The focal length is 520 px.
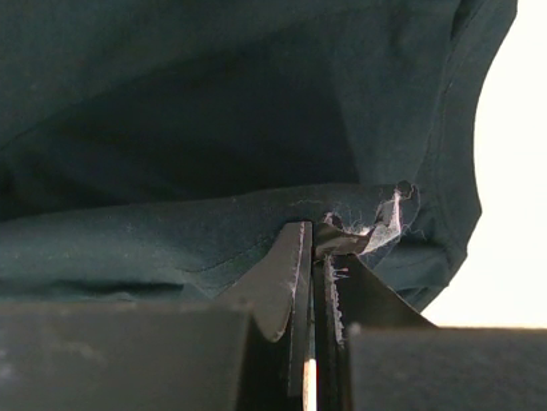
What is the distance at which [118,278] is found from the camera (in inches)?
10.24

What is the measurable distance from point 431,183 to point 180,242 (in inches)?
5.70

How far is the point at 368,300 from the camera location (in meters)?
0.09

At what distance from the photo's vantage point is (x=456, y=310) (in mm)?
346

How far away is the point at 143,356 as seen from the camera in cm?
3.4

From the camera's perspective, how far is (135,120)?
249mm

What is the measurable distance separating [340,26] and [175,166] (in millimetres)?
104

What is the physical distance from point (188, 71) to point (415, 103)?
10.9 cm

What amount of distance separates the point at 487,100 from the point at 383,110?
0.06 m

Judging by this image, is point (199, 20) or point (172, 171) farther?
point (172, 171)

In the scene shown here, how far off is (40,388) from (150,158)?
23.3 cm

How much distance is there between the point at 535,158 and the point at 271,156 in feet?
0.49

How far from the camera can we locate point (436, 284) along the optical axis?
0.31 m

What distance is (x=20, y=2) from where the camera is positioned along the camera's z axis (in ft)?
0.71

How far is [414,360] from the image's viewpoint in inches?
1.29

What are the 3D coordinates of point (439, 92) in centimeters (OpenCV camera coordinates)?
(8.2, -5.5, 24.8)

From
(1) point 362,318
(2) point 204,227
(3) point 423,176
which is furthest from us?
(3) point 423,176

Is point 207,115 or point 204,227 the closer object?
point 204,227

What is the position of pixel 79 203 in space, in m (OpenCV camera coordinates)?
(-0.096, -0.002, 0.270)

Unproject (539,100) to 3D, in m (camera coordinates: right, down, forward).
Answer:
(0.140, -0.055, 0.259)

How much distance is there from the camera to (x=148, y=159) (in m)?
0.26

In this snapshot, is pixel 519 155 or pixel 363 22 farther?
pixel 519 155

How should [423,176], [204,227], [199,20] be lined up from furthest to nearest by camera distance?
[423,176] > [199,20] > [204,227]
